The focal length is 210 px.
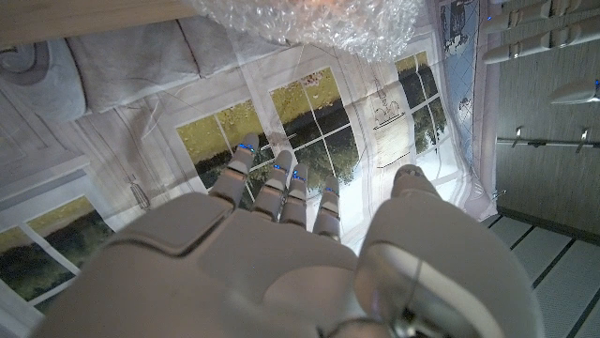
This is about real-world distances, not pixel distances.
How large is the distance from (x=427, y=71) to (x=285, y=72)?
0.423m

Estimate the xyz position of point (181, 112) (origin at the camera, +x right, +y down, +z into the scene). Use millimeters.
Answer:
(-224, -109, 384)

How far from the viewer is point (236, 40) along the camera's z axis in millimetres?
389

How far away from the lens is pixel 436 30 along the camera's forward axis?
1.939 ft

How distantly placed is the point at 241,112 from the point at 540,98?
5.883 feet

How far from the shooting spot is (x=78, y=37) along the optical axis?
1.033ft

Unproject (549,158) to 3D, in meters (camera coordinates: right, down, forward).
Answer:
(1.539, -0.105, 1.300)

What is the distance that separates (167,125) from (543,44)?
0.511 metres

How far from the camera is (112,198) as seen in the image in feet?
1.257

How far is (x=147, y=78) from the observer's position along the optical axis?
1.176 ft

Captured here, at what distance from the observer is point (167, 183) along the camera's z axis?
0.394 metres

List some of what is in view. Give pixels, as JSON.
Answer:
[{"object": "bubble wrap", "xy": [319, 23]}]

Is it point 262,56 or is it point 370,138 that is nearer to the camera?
point 262,56

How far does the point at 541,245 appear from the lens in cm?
139.8

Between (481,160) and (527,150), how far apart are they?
1003 mm

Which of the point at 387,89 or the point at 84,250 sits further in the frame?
the point at 387,89

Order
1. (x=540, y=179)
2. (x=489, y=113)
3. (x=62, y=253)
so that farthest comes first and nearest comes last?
(x=540, y=179), (x=489, y=113), (x=62, y=253)

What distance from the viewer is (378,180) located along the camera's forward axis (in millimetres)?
562
